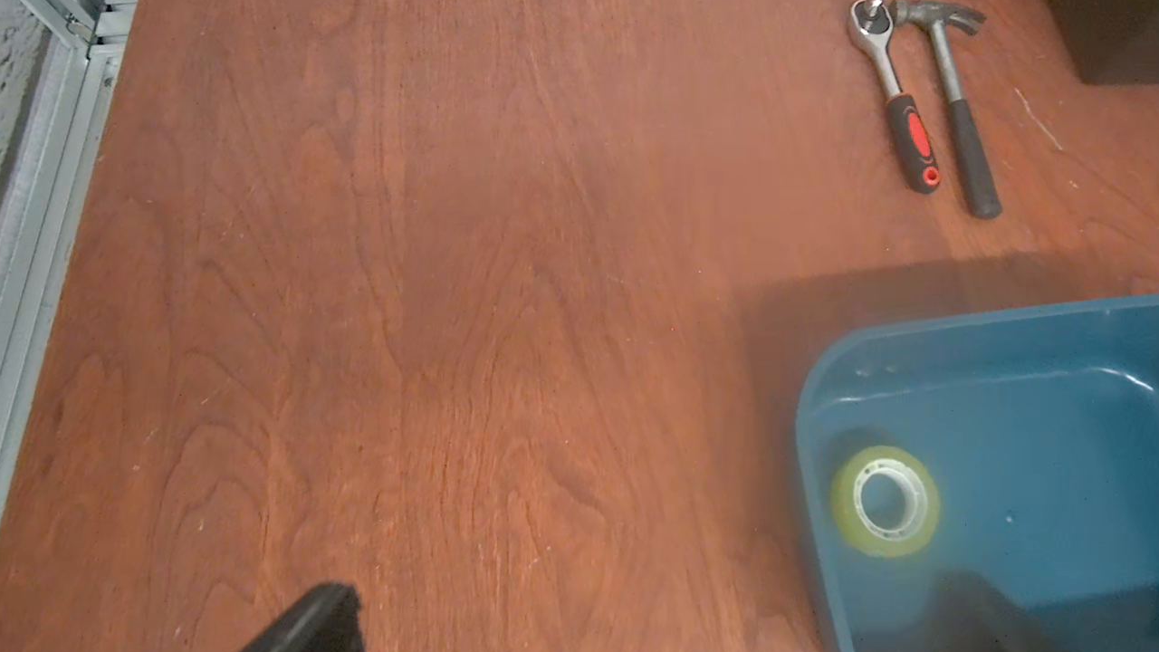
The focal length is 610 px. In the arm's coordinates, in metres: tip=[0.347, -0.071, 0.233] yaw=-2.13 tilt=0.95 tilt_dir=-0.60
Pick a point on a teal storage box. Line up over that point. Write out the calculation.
Teal storage box: at (1149, 487)
Spot straight below the gripper: (630, 588)
Offset right in the picture ≈ 0.273 m
Offset up in the picture ≈ 0.041 m
Picture right, in the arm's axes = (cos(yaw), sin(yaw)) = (cos(-2.13), sin(-2.13)) = (-0.531, -0.848)
Picture up, in the arm's axes = (-sin(yaw), cos(yaw)) = (0.848, -0.531)
Move = offset right × picture right + offset up × picture up = 0.273 × (-0.531, -0.848) + 0.041 × (0.848, -0.531) = (-0.110, -0.253) m
Target = tip + move = (0.347, -0.071) + (-0.110, -0.253) = (0.237, -0.324) m
Distance to move = √((-0.110)² + (-0.253)²) = 0.276 m
Lined up already (within 0.02 m)? 0.276 ≥ 0.02, so no
